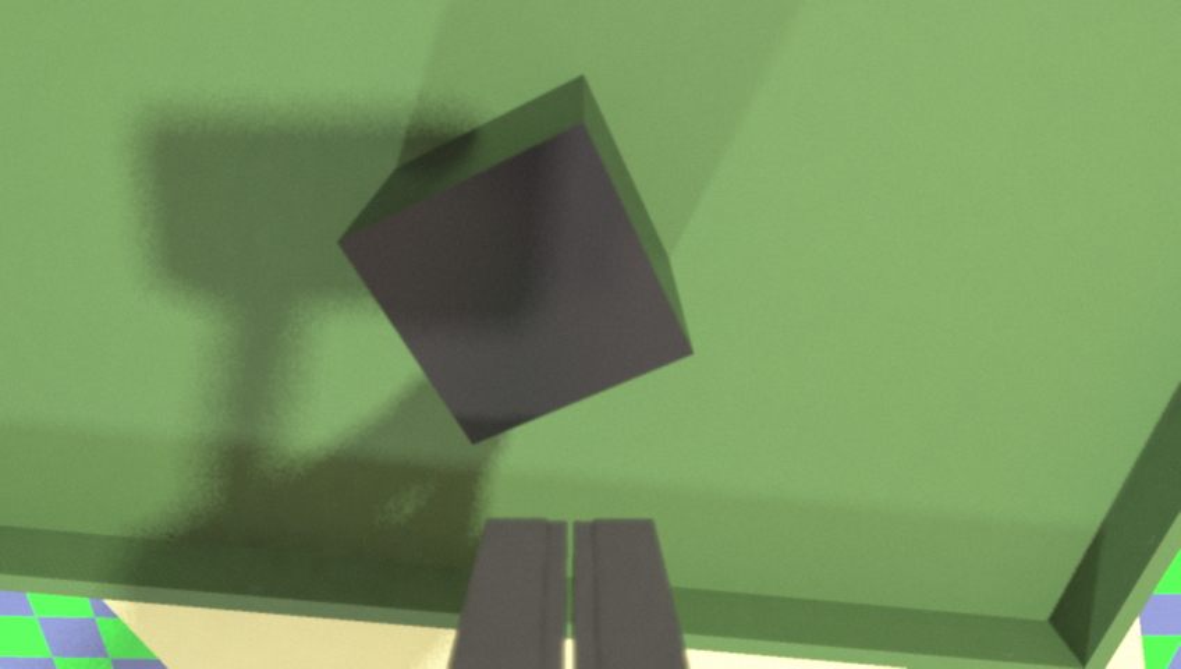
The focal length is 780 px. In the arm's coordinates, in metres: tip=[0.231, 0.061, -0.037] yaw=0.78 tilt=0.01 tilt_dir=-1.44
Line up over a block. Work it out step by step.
Block: at (521, 265)
Going straight down, the gripper lands at: (574, 366)
Offset right in the image ≈ -0.009 m
Offset up in the image ≈ 0.017 m
Image right, in the arm's axes = (cos(yaw), sin(yaw)) = (cos(0.78), sin(0.78)) = (0.711, 0.703)
Image up, in the arm's axes = (-sin(yaw), cos(yaw)) = (-0.703, 0.711)
Move = offset right * image right + offset up * image up = -0.009 * (0.711, 0.703) + 0.017 * (-0.703, 0.711) = (-0.018, 0.006) m
Target = tip + move = (0.231, 0.061) + (-0.018, 0.006) = (0.213, 0.067) m
Distance to move = sqrt((-0.018)^2 + 0.006^2) = 0.019 m
Lined up already (within 0.02 m)? 0.019 < 0.02, so yes
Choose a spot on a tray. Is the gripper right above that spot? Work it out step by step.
Tray: at (807, 222)
Going straight down, the gripper lands at: (574, 366)
Offset right in the image ≈ 0.048 m
Offset up in the image ≈ 0.010 m
Image right, in the arm's axes = (cos(yaw), sin(yaw)) = (cos(0.78), sin(0.78)) = (0.711, 0.703)
Image up, in the arm's axes = (-sin(yaw), cos(yaw)) = (-0.703, 0.711)
Move = offset right * image right + offset up * image up = 0.048 * (0.711, 0.703) + 0.010 * (-0.703, 0.711) = (0.027, 0.041) m
Target = tip + move = (0.231, 0.061) + (0.027, 0.041) = (0.258, 0.102) m
Distance to move = sqrt(0.027^2 + 0.041^2) = 0.049 m
Lined up (within 0.02 m)? 0.049 >= 0.02, so no
